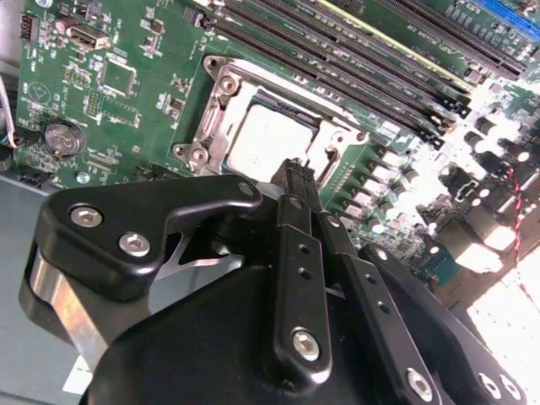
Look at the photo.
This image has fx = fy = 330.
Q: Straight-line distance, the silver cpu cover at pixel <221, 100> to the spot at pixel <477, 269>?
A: 191 millimetres
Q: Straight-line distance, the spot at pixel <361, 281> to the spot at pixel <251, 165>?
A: 124 millimetres
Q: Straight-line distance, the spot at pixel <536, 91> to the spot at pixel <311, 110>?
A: 125 millimetres
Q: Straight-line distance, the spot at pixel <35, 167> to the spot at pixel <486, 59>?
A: 272 millimetres
